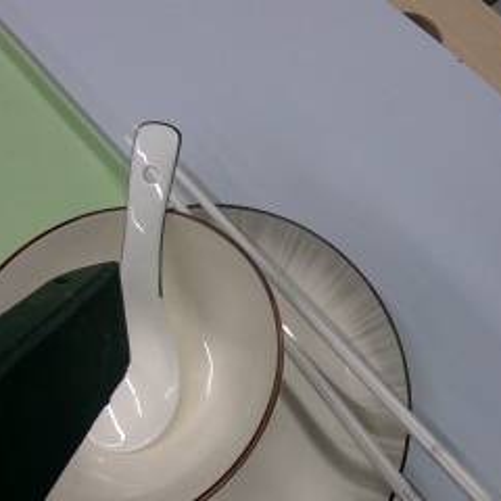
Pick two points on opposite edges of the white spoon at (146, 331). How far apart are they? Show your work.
True span: about 13.5 cm
Endpoints: (129, 450), (176, 130)
Span in the image = sqrt((176 - 129)^2 + (450 - 130)^2) = 323 px
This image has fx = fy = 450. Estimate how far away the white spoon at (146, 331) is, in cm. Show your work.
Depth = focal length * true span / span in the image = 450 * 13.5 / 323 = 18.8 cm
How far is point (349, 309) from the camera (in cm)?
22.7
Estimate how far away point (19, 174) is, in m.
0.250
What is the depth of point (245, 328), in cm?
19.7
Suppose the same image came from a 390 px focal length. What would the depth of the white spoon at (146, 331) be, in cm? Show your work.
Depth = focal length * true span / span in the image = 390 * 13.5 / 323 = 16.3 cm
